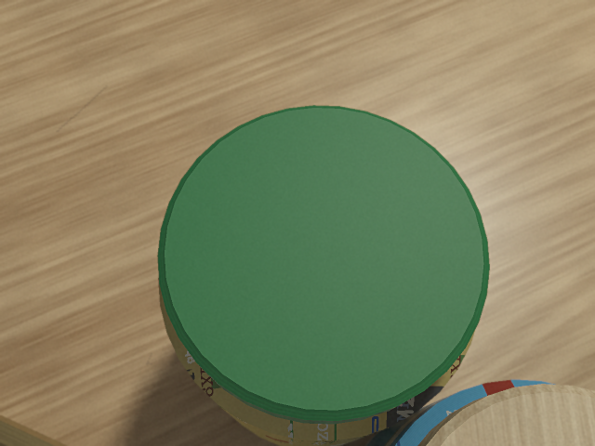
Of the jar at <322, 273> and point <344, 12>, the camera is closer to the jar at <322, 273>.
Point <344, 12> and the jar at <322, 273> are 20.7 cm apart.
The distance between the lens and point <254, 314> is 13.6 cm.
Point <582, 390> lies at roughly 13.8 cm from the camera.
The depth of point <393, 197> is 14.7 cm.
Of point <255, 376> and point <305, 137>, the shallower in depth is point <255, 376>.
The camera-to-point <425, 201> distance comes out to 14.7 cm.
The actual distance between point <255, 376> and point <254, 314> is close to 1.3 cm.
